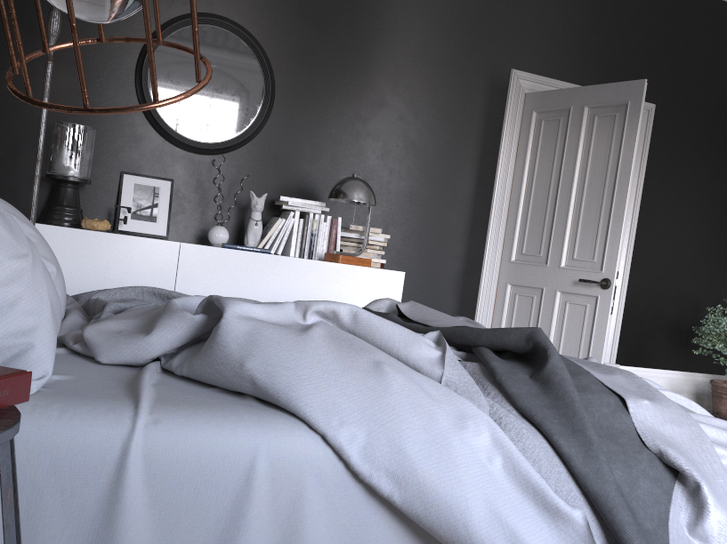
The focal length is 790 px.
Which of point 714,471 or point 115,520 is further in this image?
point 714,471

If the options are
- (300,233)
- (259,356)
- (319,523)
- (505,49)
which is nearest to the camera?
(319,523)

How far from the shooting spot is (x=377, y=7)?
5.72 m

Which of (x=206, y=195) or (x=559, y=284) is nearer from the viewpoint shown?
(x=206, y=195)

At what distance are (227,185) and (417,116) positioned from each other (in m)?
1.52

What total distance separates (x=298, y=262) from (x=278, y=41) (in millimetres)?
1624

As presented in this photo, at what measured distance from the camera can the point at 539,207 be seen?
5.98 metres

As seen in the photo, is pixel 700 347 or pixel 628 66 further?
pixel 700 347

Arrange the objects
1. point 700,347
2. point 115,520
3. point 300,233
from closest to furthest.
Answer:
1. point 115,520
2. point 300,233
3. point 700,347

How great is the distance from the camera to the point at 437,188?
5.98 m

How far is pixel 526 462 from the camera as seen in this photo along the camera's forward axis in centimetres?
174

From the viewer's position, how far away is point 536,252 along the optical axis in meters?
5.96

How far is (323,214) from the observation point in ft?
18.6

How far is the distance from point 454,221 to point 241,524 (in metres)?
4.63

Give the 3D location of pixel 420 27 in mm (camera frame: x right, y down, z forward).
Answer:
(416, -1791, 5847)

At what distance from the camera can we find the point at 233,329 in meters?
1.85

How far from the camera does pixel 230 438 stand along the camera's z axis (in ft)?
5.29

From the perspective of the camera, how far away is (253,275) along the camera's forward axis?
4851 millimetres

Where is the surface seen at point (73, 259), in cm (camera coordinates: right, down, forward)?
(-165, -7, 448)

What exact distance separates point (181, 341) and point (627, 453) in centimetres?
112

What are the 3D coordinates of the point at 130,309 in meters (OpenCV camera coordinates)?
(-0.69, 0.11, 2.33)

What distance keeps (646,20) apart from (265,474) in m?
6.06

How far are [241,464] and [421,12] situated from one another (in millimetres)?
4854
